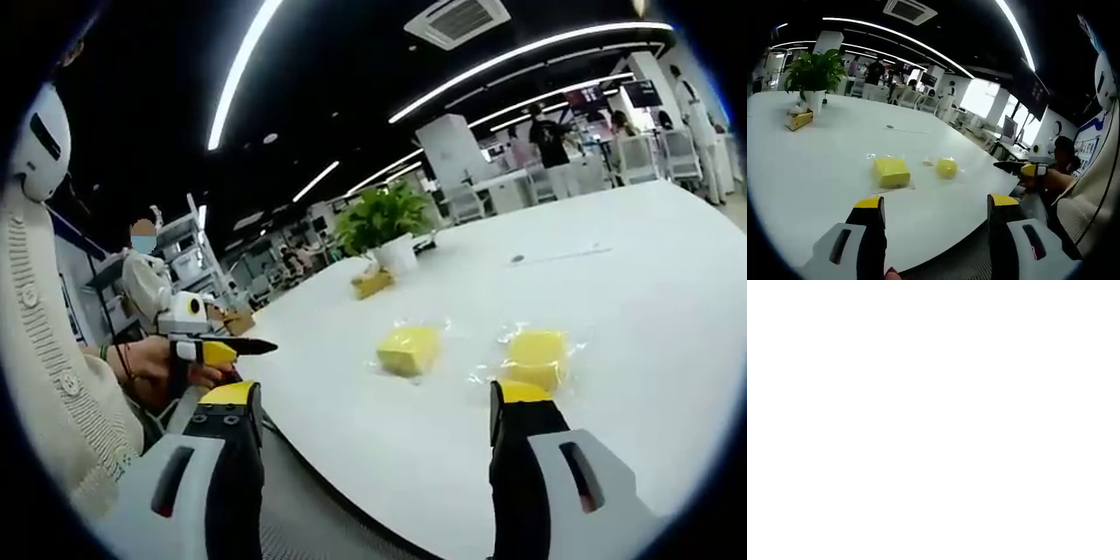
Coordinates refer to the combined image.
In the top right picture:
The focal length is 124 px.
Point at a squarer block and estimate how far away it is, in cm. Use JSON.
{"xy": [891, 173], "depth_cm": 28.2}
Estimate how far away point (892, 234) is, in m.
0.173
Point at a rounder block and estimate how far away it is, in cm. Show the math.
Location: (946, 168)
Opposite edges: (935, 169), (958, 169)
Span in pixels = 958 - 935 = 23 px
Physical span ≈ 8.1 cm
Depth = focal length · physical span / span in pixels = 124 · 8.1 / 23 = 43.7 cm
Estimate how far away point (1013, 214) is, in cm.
5.7
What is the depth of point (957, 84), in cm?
601.9
